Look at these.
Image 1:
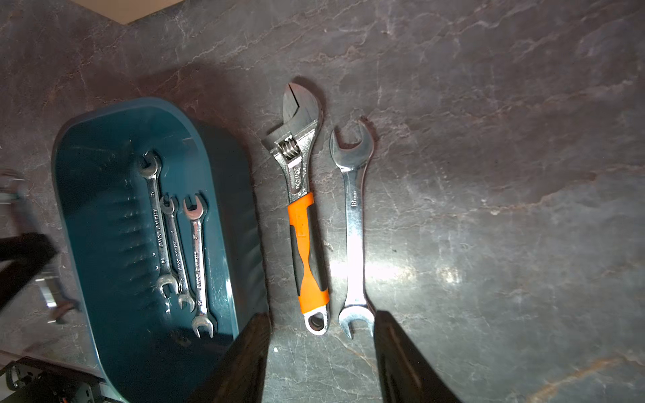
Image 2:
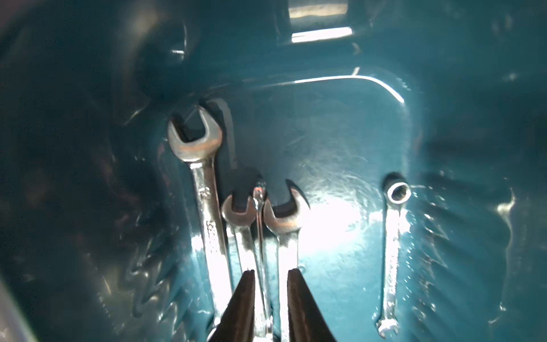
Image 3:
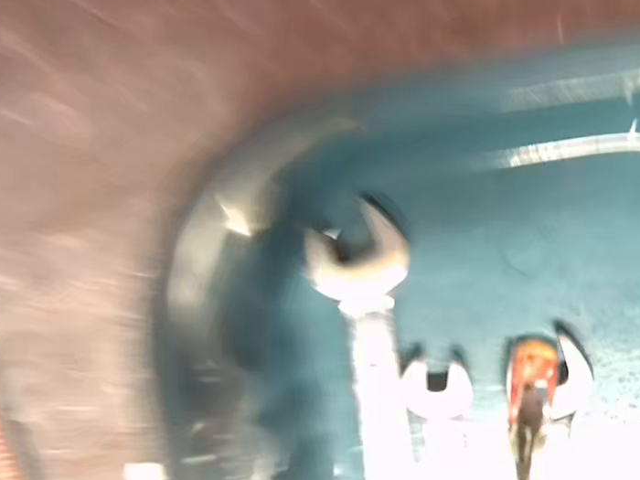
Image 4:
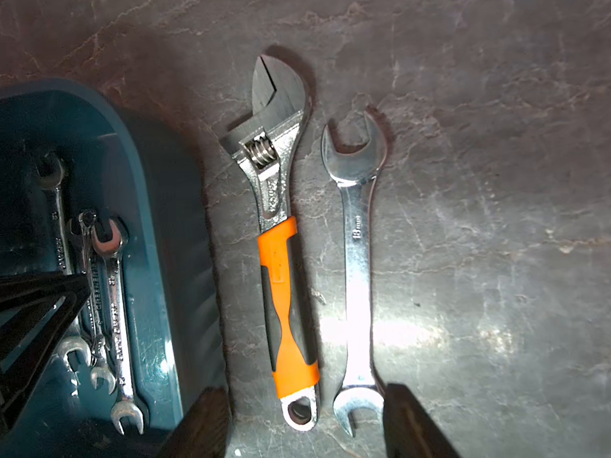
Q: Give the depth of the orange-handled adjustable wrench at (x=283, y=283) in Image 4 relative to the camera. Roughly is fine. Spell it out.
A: One hundred ninety-six millimetres
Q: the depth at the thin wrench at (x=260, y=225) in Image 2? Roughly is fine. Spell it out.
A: One hundred fifteen millimetres
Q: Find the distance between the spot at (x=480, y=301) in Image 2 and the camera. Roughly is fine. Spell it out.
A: Eighty-nine millimetres
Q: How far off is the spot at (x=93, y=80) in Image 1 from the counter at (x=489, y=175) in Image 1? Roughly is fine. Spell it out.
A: Four hundred one millimetres
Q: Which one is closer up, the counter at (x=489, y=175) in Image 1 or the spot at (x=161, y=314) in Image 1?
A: The counter at (x=489, y=175) in Image 1
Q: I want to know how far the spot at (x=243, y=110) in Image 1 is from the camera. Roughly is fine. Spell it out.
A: Two hundred seven millimetres
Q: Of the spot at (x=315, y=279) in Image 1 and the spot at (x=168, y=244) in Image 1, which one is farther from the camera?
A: The spot at (x=168, y=244) in Image 1
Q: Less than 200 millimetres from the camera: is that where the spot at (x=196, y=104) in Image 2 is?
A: Yep
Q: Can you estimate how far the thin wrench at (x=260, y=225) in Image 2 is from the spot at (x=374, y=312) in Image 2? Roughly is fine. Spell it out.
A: One hundred six millimetres
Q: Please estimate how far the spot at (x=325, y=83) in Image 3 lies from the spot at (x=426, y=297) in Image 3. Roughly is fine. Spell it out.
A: Sixty-five millimetres
